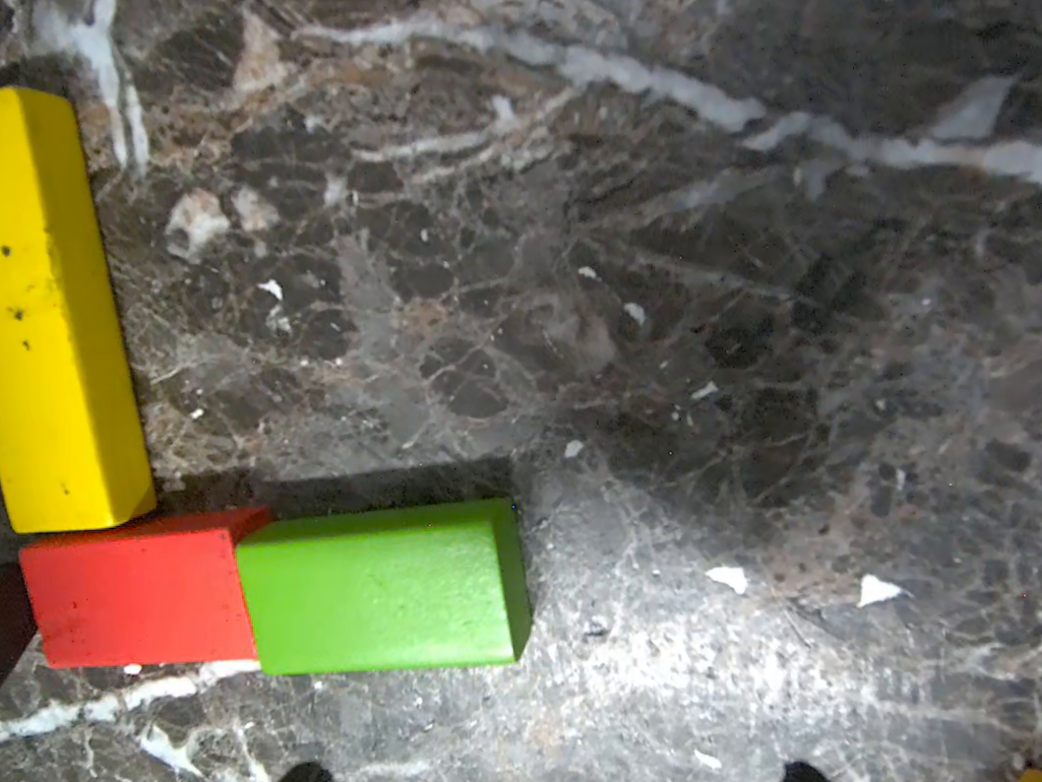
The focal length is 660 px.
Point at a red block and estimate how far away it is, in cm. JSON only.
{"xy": [134, 591], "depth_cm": 15.3}
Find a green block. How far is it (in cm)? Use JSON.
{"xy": [383, 591], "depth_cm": 13.9}
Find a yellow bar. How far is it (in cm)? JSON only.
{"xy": [2, 156], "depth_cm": 14.0}
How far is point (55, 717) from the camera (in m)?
0.19
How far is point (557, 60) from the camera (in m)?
0.13
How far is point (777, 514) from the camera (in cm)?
13.3
